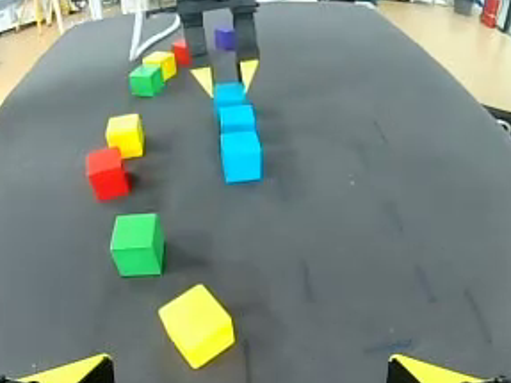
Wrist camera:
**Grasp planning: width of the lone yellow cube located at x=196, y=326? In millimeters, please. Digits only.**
33

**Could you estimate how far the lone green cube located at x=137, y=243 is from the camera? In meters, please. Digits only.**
0.230

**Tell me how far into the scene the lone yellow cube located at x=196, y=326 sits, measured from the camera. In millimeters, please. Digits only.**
191

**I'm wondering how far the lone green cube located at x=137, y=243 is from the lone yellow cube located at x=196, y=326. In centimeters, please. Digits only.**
7.3

